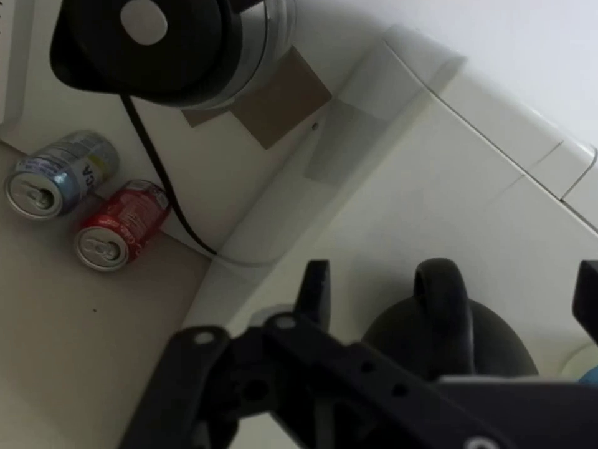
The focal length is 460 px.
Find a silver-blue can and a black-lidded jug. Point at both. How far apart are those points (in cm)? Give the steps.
Silver-blue can: pixel (65, 171), depth ~ 46.0 cm
Black-lidded jug: pixel (177, 52), depth ~ 29.9 cm
Offset in the image plane ~ 18.8 cm
Depth offset = 46.0 - 29.9 = 16.1 cm
Straight-line distance = sqrt(offset in the image plane**2 + depth offset**2) = sqrt(18.8**2 + 16.1**2) = 24.8 cm
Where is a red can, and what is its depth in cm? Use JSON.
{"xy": [127, 221], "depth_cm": 49.3}
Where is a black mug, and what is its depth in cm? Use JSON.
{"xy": [451, 337], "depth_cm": 20.8}
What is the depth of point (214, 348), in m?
0.10
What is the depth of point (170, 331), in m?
0.50
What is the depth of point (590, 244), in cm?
28.0
